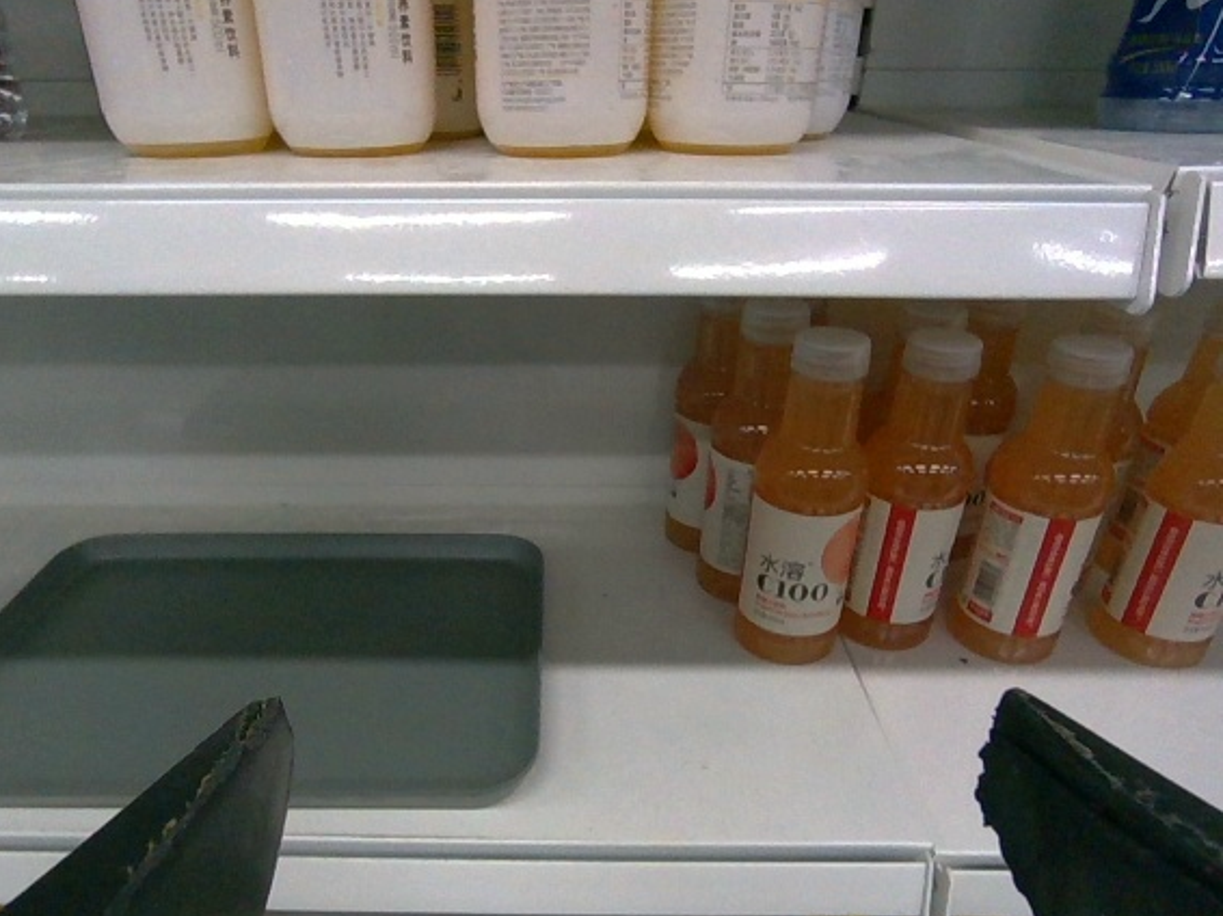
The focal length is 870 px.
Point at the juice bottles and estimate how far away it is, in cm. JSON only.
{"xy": [876, 526], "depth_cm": 49.7}
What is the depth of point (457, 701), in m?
0.487
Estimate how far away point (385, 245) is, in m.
0.251
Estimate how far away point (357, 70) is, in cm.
30.3
